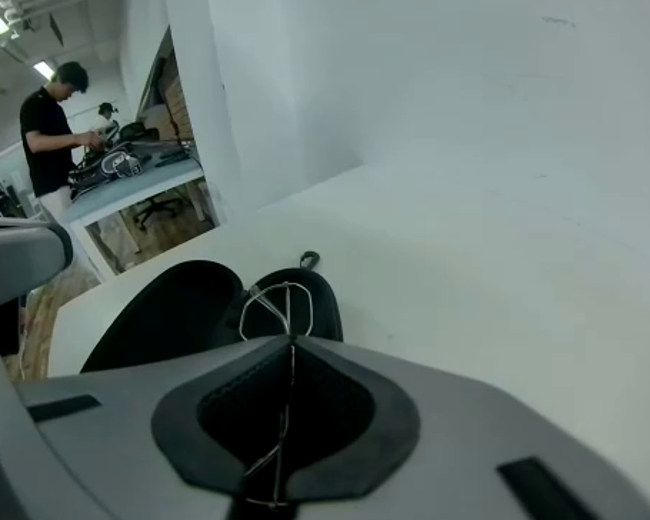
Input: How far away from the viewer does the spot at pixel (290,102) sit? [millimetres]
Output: 498 millimetres
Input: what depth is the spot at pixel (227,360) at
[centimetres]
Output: 7.8 centimetres
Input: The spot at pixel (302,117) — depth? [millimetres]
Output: 516 millimetres
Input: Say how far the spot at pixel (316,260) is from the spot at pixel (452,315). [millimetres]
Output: 136 millimetres
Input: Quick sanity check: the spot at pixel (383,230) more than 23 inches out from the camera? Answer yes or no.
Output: No
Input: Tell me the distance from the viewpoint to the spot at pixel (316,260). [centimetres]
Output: 22.4 centimetres
